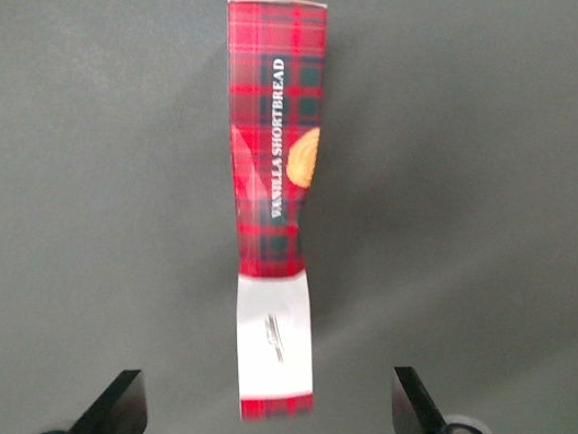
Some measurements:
> Which of the red cookie box located at (275, 196) and the point at (162, 309) is the camera farther from?
Comparing how far the red cookie box located at (275, 196) and the point at (162, 309) are from the camera, the farther is the point at (162, 309).
> the depth at the point at (373, 211)? Round it.
The estimated depth of the point at (373, 211) from the camera is 31 centimeters.
> camera to the point at (169, 172) distance pls
Round it.
Measured from the camera, the point at (169, 172) is 28 centimeters away.
> What is the distance between the camera and the point at (47, 358)? Round it.
The distance between the lens and the point at (47, 358) is 31 centimeters.
> the depth at the point at (40, 295)? Round it.
The photo places the point at (40, 295) at a depth of 30 centimeters.
